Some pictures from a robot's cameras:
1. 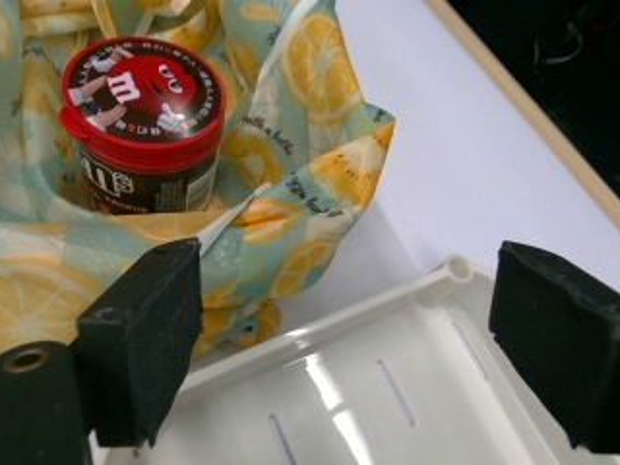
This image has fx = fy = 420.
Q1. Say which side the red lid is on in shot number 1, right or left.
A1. left

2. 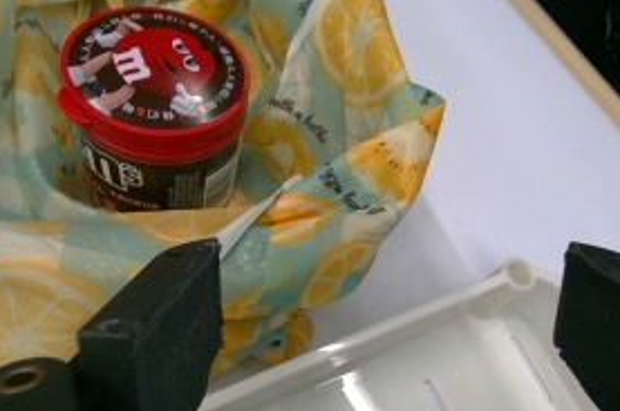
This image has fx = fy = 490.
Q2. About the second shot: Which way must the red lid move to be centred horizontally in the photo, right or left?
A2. right

